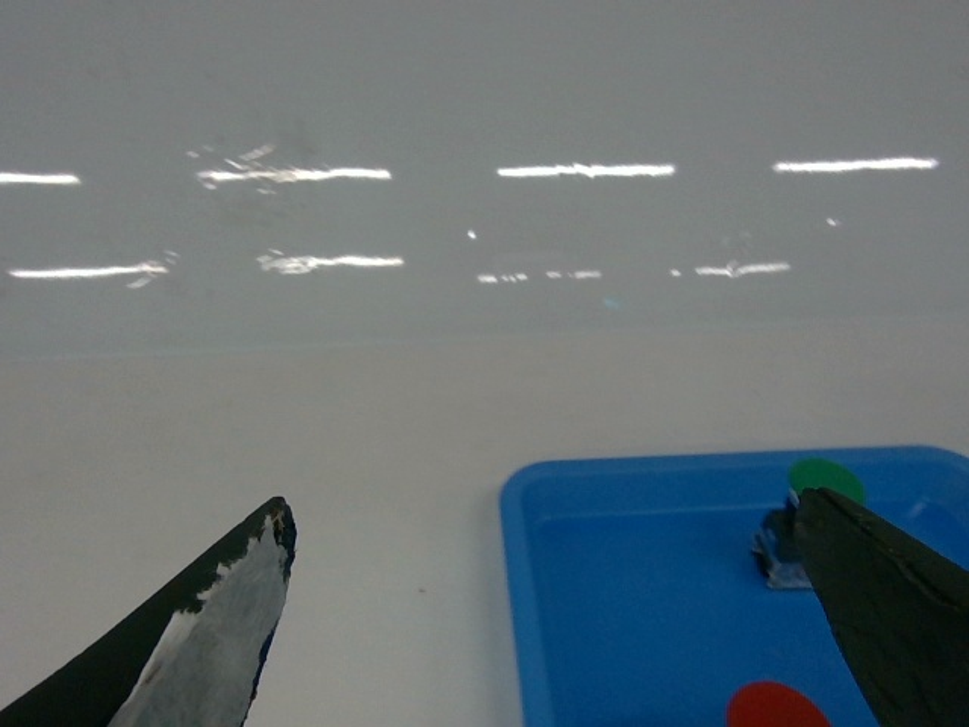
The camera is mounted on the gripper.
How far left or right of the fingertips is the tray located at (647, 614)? 7.6cm right.
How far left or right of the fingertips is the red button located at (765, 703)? 9.2cm right.
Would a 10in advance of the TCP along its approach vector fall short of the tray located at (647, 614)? No.
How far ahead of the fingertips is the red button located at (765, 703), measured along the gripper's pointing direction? 5.9cm.
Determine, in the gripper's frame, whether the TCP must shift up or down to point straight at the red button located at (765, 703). Down.
